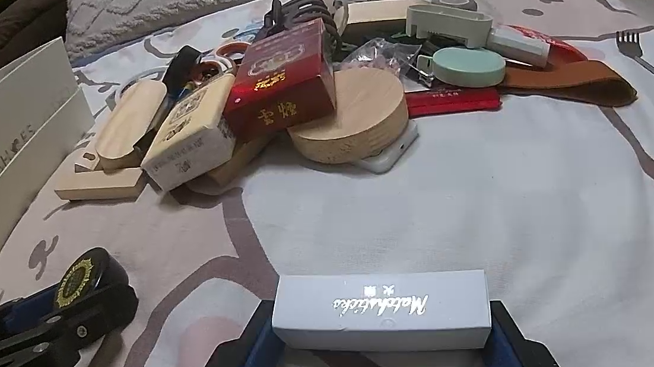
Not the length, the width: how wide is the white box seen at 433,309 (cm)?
About 2.3 cm across.

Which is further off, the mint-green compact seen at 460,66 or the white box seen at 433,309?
The mint-green compact sits farther back.

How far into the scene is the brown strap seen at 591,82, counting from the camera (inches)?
Its depth is about 7.9 in.

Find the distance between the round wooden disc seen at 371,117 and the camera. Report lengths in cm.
About 17.7 cm.

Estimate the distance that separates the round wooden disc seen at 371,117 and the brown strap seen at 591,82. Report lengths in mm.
148 mm

